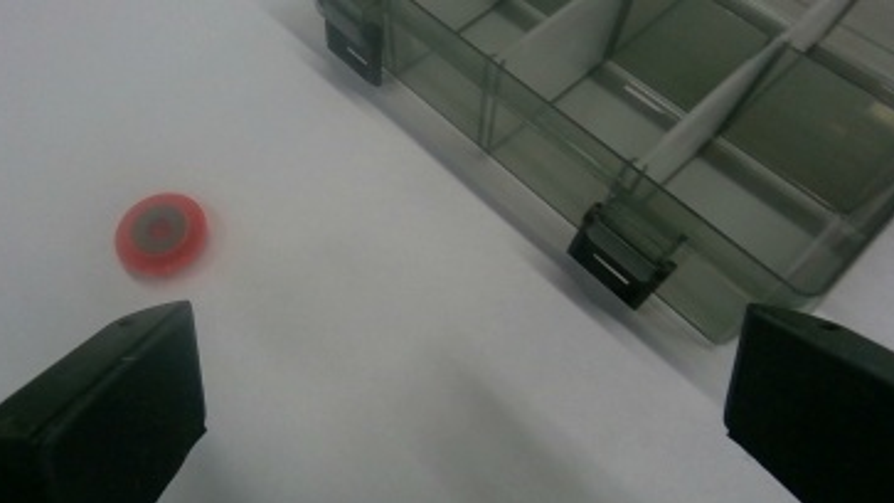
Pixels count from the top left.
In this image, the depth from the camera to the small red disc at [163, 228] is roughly 17.0 cm.
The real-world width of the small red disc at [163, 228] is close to 2.9 cm.
